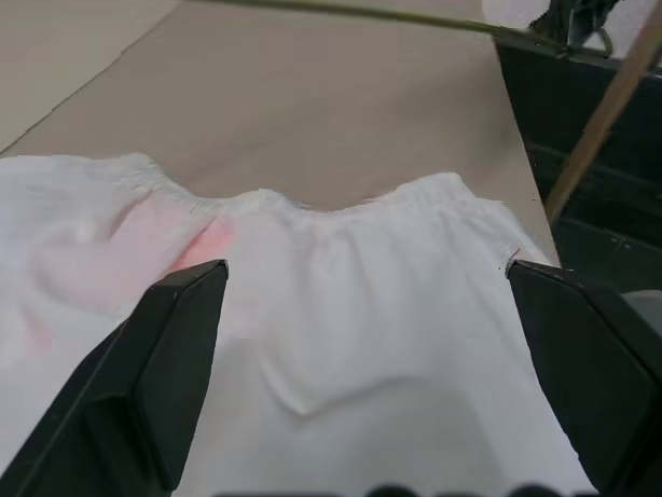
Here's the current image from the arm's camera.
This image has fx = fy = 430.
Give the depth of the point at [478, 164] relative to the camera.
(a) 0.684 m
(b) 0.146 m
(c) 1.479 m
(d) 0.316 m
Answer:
d
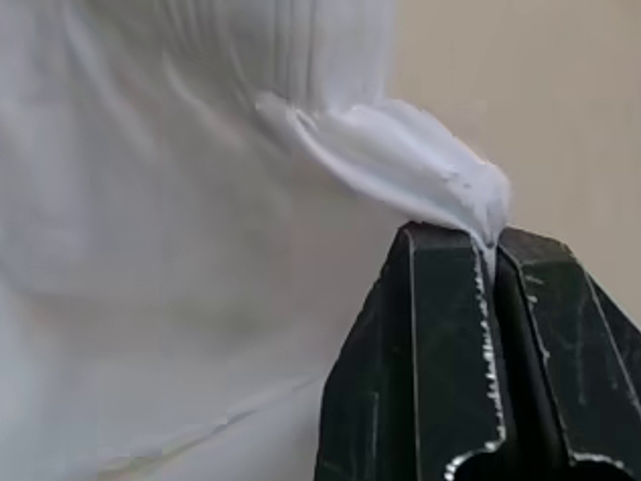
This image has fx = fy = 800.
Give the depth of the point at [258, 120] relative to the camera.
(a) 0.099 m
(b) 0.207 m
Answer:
a
